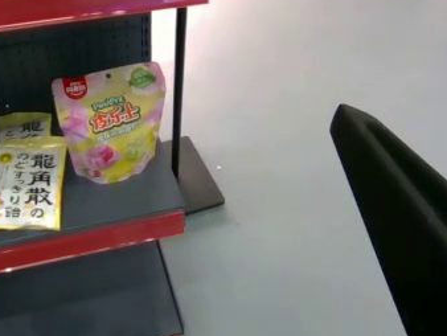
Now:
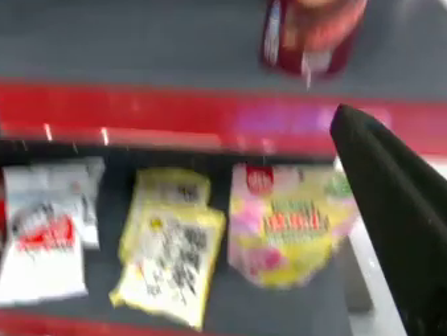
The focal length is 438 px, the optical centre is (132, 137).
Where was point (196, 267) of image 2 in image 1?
[48, 183]
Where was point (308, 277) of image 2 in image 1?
[142, 165]
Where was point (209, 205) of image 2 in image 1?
[52, 133]
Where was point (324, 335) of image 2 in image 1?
[162, 205]
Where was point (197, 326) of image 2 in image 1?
[56, 226]
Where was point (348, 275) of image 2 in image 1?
[197, 179]
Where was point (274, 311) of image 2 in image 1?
[119, 199]
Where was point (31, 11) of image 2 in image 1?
out of view
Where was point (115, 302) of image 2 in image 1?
out of view
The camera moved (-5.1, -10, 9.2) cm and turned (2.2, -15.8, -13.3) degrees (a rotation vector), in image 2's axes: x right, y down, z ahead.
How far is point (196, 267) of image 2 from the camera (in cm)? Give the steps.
Same point in image 1: (48, 183)
Lens distortion: small
With the camera's turn undone = (48, 183) rotated by (-2.2, 15.8, 13.3) degrees = (159, 193)
Disparity in y = 193 - 267 = -74 px
Pixels from centre = 193 - 137 = 56 px
Depth = (focal length · move down - pixels from centre · move ahead) / disparity = (438 · (-10) - 56 · 9.2) / (-74) = (-4380 - 515.2) / (-74) = -4895.2 / (-74) = 66.2 cm
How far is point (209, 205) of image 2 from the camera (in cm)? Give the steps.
Same point in image 1: (52, 133)
Lens distortion: small
With the camera's turn undone = (52, 133) rotated by (-2.2, 15.8, 13.3) degrees = (174, 146)
Disparity in y = 146 - 205 = -59 px
Pixels from centre = 146 - 137 = 9 px
Depth = (focal length · move down - pixels from centre · move ahead) / disparity = (438 · (-10) - 9 · 9.2) / (-59) = (-4380 - 82.8) / (-59) = -4462.8 / (-59) = 75.6 cm
